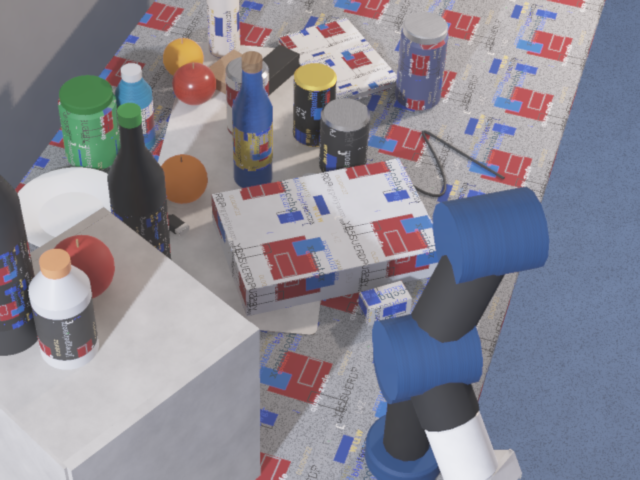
how far away is the book seen at <343, 57> from the camera in this shot
Answer: 2.15 meters.
how far away is the bottle seen at <63, 312> from the camera in this shot
Answer: 1.28 meters.
how far away is the plug seen at <177, 225> from the camera in this shot
Answer: 1.87 meters.
how far away is the can seen at <343, 135> from the camera in this shot
Answer: 1.89 meters.
